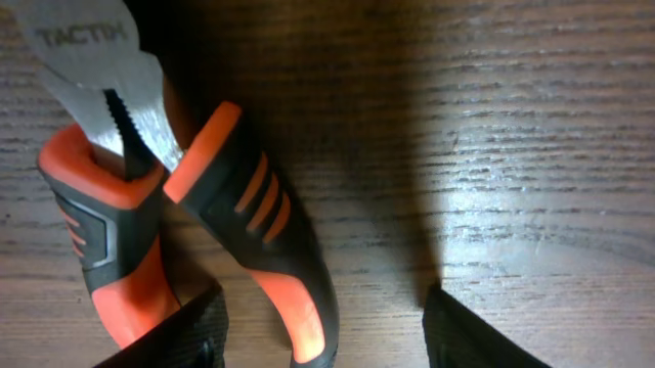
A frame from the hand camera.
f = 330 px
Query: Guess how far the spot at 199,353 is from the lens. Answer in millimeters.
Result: Roughly 75 millimeters.
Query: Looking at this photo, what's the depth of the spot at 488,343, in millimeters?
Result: Roughly 62 millimeters.
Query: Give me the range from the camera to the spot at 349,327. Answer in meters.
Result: Roughly 0.106 meters.
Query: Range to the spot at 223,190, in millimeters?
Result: Roughly 58 millimeters.
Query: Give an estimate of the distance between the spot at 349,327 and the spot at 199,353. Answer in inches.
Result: Roughly 1.9 inches.
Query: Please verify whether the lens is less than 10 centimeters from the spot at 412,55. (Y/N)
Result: Y.
